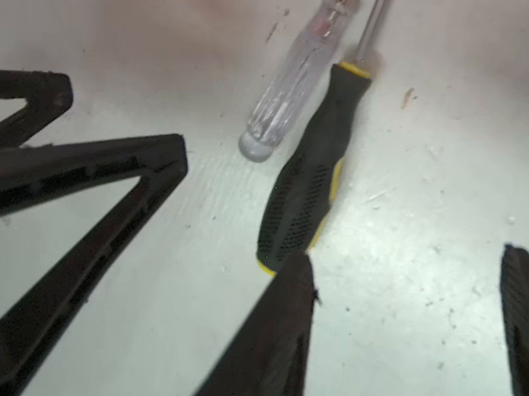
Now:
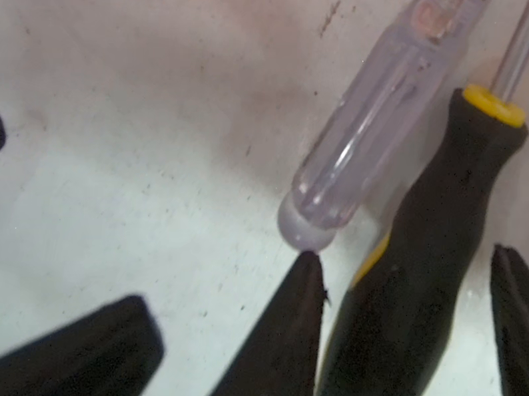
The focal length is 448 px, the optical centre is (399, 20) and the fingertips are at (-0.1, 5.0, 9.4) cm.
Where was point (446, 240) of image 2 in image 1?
[327, 135]
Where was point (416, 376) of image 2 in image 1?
[313, 213]
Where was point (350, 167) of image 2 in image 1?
[278, 114]
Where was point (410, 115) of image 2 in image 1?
[310, 83]
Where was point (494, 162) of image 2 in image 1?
[355, 95]
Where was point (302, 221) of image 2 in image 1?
[254, 142]
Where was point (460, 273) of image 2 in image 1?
[334, 154]
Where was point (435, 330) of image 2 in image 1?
[323, 185]
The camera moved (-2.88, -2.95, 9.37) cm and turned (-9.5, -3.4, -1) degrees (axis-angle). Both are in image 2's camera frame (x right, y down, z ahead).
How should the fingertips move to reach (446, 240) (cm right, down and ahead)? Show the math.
In image 1: (327, 135)
Lens distortion: small
Corrected for the turn = (327, 135) rotated by (9.5, 3.4, 1) degrees = (354, 57)
Parallax in y = 57 - 240 = -183 px
Pixels from centre = 57 - 20 = 37 px
Depth = (focal length × move down - pixels from centre × move ahead) / parallax = (448 × (-2.95) - 37 × 9.37) / (-183) = (-1321.6 - 346.69) / (-183) = -1668.29 / (-183) = 9.1 cm
Right of the camera ≈ 1.0 cm
Down from the camera ≈ 4.2 cm
Offset = (right, down, depth) - fingertips = (1.0, 4.2, 9.1) - (-0.1, 5.0, 9.4) = (1.1, -0.8, -0.3) cm
Is that point where the fingertips would close? yes
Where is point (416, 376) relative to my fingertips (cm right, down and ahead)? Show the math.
In image 1: (313, 213)
Lens distortion: small
Corrected for the turn = (313, 213) rotated by (9.5, 3.4, 1) degrees = (342, 128)
Parallax in y = 128 - 376 = -248 px
Pixels from centre = 128 - 20 = 108 px
Depth = (focal length × move down - pixels from centre × move ahead) / parallax = (448 × (-2.95) - 108 × 9.37) / (-248) = (-1321.6 - 1011.96) / (-248) = -2333.56 / (-248) = 9.4 cm
Right of the camera ≈ 0.4 cm
Down from the camera ≈ 7.0 cm
Offset = (right, down, depth) - fingertips = (0.4, 7.0, 9.4) - (-0.1, 5.0, 9.4) = (0.5, 2.0, 0.0) cm
Is that point where the fingertips would close? maybe
